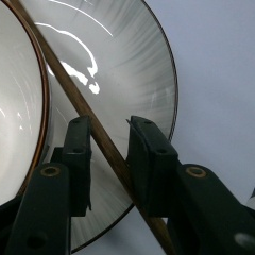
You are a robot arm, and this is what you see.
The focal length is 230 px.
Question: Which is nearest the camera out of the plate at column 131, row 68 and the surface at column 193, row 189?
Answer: the surface at column 193, row 189

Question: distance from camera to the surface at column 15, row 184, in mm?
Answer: 108 millimeters

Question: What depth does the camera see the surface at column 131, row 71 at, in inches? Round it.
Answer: 5 inches

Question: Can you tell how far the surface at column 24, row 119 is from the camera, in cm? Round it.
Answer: 12 centimeters

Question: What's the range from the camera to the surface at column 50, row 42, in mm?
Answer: 144 millimeters

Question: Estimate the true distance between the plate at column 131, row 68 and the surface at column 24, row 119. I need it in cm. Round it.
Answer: 7 centimeters

